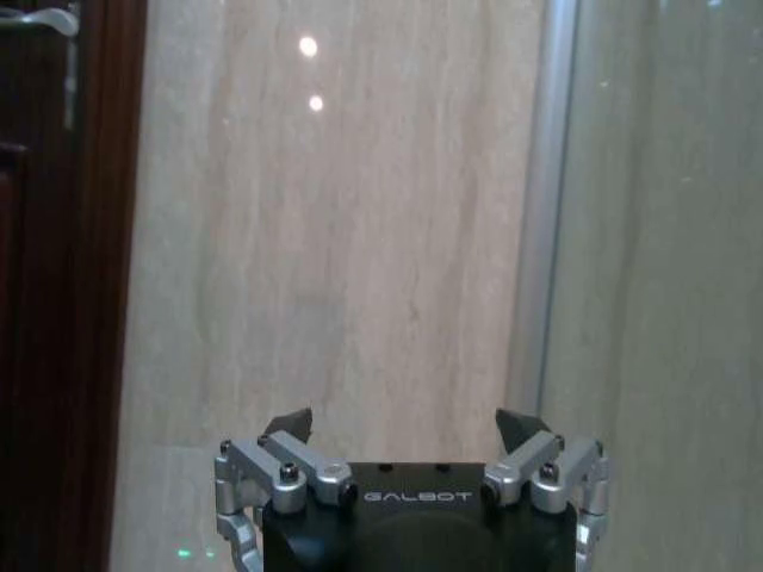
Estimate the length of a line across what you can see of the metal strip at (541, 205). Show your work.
Actual size ≈ 4.3 cm
Opposite edges: (525, 204), (558, 207)
Size in the image = sqrt((558 - 525)^2 + (207 - 204)^2) = 33 px
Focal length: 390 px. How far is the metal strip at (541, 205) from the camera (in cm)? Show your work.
Depth = focal length * actual size / size in the image = 390 * 4.3 / 33 = 50.8 cm
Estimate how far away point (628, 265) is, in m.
0.57
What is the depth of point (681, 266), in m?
0.59
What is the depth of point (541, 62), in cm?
54.1
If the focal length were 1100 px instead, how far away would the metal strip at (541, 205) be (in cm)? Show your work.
Depth = focal length * actual size / size in the image = 1100 * 4.3 / 33 = 143.3 cm
